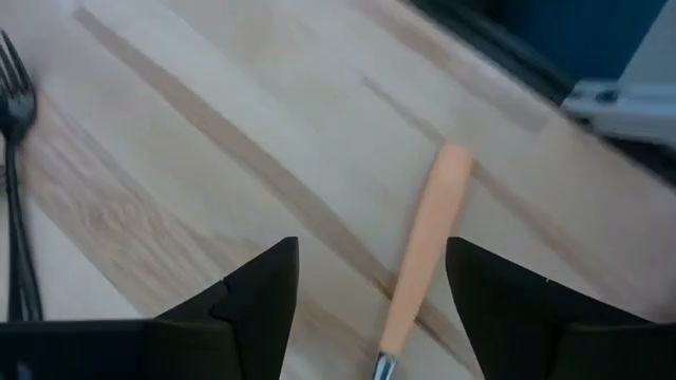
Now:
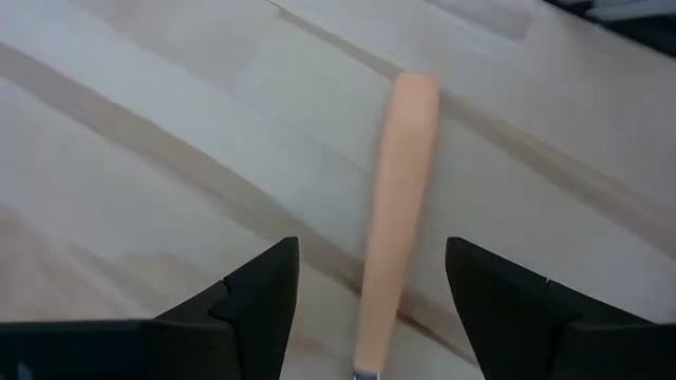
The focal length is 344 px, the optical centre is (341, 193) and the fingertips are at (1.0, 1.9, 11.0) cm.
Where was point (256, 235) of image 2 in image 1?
[312, 237]
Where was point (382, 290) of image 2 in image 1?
[409, 298]
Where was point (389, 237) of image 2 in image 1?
[420, 260]
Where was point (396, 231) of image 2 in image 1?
[426, 257]
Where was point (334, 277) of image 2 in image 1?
[372, 282]
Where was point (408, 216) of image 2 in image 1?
[436, 247]
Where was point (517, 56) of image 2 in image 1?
[531, 145]
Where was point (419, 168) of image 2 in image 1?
[450, 214]
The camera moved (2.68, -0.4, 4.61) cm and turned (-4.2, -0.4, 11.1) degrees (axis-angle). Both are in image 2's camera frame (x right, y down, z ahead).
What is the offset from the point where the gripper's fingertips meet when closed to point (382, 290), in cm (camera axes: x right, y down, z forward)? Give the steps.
Same point in image 1: (409, 298)
Lens distortion: small
With the camera's turn undone = (409, 298) rotated by (4.2, 0.4, -11.1) degrees = (426, 256)
Shift in x = 426 − 382 = 44 px
Pixels from centre = 426 − 341 = 85 px
Depth = (focal length × move right − pixels from centre × move ahead) / shift = (344 × 2.68 − 85 × 4.61) / 44 = (921.92 − 391.85) / 44 = 530.07 / 44 = 12.0 cm
Right of the camera = (x − centre x) × depth / focal length = (382 − 341) × 12.0 / 344 = 1.4 cm
Down from the camera = (y − centre y) × depth / focal length = (290 − 193) × 12.0 / 344 = 3.4 cm
Offset = (right, down, depth) − fingertips = (1.4, 3.4, 12.0) − (1.0, 1.9, 11.0) = (0.4, 1.5, 1.0) cm
Between the fingers? maybe
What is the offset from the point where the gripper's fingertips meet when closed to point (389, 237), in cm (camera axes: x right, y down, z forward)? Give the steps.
Same point in image 1: (420, 260)
Lens distortion: small
With the camera's turn undone = (420, 260) rotated by (4.2, 0.4, -11.1) degrees = (431, 218)
Shift in x = 431 − 389 = 42 px
Pixels from centre = 431 − 341 = 90 px
Depth = (focal length × move right − pixels from centre × move ahead) / shift = (344 × 2.68 − 90 × 4.61) / 42 = (921.92 − 414.9) / 42 = 507.02 / 42 = 12.1 cm
Right of the camera = (x − centre x) × depth / focal length = (389 − 341) × 12.1 / 344 = 1.7 cm
Down from the camera = (y − centre y) × depth / focal length = (237 − 193) × 12.1 / 344 = 1.5 cm
Offset = (right, down, depth) − fingertips = (1.7, 1.5, 12.1) − (1.0, 1.9, 11.0) = (0.7, -0.4, 1.1) cm
Between the fingers? maybe
